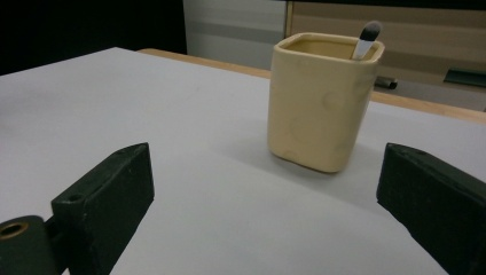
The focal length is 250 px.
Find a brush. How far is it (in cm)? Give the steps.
Pixel: (370, 32)
Edge pixels: (356, 59), (376, 20)
Span in pixels = sqrt((376 - 356)^2 + (59 - 20)^2) = 44 px
Real span ≈ 2.7 cm
Depth = focal length * real span / span in pixels = 250 * 2.7 / 44 = 15.3 cm
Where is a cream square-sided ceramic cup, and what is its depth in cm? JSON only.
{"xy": [321, 83], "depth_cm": 18.6}
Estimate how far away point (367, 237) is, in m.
0.178
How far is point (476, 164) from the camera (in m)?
0.246
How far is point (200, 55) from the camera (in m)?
1.820
